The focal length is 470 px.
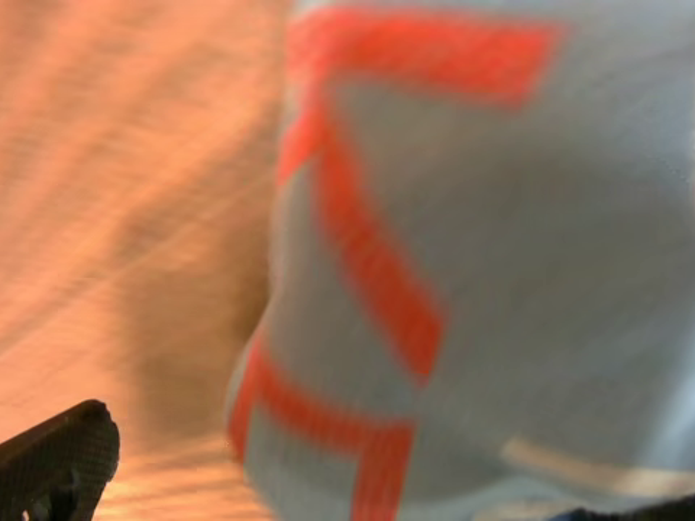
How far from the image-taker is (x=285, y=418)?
10.6 cm

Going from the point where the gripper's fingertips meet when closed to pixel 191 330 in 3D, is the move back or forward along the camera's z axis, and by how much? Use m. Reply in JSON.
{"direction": "forward", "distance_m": 0.020}

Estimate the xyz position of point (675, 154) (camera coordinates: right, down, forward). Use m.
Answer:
(0.053, -0.017, 0.077)

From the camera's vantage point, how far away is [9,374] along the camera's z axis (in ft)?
0.450

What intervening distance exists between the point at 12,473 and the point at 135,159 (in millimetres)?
64

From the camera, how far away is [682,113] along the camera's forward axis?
0.075 m

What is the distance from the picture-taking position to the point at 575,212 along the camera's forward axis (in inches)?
3.26

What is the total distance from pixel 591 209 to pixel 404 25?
45 mm

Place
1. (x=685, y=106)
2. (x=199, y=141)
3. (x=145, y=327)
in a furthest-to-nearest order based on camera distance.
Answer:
(x=145, y=327)
(x=199, y=141)
(x=685, y=106)

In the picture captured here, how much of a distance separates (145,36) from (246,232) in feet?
0.142

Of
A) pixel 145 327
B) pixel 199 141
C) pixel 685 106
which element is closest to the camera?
pixel 685 106

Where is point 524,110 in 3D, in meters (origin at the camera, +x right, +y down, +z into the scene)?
(0.030, -0.026, 0.081)

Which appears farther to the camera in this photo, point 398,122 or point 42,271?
point 42,271

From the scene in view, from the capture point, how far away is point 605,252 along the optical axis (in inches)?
3.27

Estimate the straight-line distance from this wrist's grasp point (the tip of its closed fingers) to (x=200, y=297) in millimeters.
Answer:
43

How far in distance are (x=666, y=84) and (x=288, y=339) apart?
0.083m

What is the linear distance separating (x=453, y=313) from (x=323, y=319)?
2.7 centimetres

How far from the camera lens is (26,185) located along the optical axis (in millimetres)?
111

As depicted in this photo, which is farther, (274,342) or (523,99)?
(274,342)

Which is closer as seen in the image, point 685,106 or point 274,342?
point 685,106

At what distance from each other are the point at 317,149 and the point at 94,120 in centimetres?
5.1

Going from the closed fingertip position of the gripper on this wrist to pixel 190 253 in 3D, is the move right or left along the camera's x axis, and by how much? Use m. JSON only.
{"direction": "left", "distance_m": 0.033}

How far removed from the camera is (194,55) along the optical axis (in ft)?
0.296

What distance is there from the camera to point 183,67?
92 mm

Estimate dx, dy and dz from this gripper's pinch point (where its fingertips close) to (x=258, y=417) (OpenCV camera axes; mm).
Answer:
(-18, 3, 16)

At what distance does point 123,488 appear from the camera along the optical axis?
0.144m

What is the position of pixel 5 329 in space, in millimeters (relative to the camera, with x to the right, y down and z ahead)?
(-98, 20, 131)
